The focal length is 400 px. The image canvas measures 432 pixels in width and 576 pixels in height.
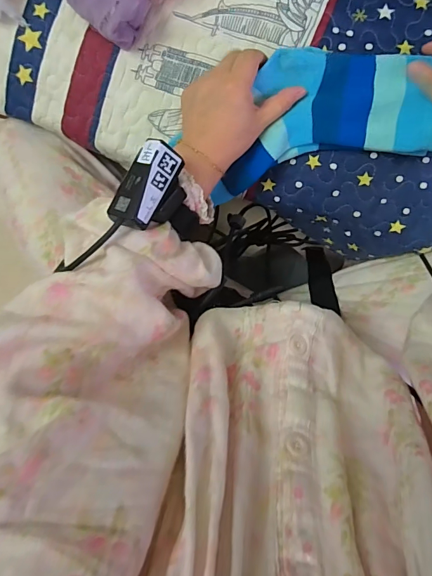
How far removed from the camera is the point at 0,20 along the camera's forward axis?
15.25 inches

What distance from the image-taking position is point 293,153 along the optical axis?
385 millimetres

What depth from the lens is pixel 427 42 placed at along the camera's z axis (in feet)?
1.118

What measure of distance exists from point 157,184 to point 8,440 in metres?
0.180

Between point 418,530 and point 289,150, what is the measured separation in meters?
0.303

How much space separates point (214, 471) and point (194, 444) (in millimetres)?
18

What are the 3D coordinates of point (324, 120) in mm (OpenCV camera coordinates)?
(107, -166, 356)

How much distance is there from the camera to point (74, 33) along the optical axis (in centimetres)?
38.1

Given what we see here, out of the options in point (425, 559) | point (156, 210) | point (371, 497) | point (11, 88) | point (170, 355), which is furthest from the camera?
point (11, 88)

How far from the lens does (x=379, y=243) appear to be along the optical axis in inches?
16.97

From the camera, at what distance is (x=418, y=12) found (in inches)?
13.29

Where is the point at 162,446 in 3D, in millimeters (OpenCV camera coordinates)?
(-29, 87, 265)

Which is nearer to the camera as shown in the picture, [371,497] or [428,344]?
[371,497]

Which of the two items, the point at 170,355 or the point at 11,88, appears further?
the point at 11,88

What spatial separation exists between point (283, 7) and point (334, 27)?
57 millimetres

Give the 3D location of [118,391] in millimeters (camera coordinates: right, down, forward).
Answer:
(-68, 67, 316)

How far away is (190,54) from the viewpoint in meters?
0.373

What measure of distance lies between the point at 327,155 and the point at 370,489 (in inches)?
11.12

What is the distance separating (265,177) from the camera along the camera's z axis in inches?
16.21

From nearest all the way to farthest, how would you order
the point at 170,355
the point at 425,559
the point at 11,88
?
1. the point at 425,559
2. the point at 170,355
3. the point at 11,88

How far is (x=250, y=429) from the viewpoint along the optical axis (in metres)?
0.295

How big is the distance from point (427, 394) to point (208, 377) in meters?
0.157

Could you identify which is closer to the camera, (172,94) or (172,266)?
(172,266)
